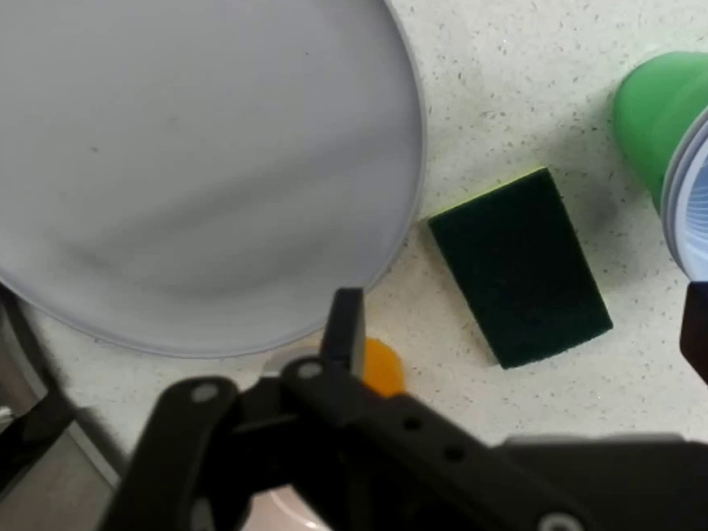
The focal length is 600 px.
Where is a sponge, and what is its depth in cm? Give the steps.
Location: (507, 241)
Edge pixels: (465, 298), (580, 247)
Span in pixels = √((580 − 465)² + (298 − 247)²) = 126 px
Real span ≈ 6.9 cm
Distance from the camera = focal length × real span ÷ span in pixels = 600 × 6.9 ÷ 126 = 32.9 cm
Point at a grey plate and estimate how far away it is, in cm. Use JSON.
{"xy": [157, 105], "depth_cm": 30.6}
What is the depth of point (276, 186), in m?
0.33
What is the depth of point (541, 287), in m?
0.33
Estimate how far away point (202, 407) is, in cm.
10.4
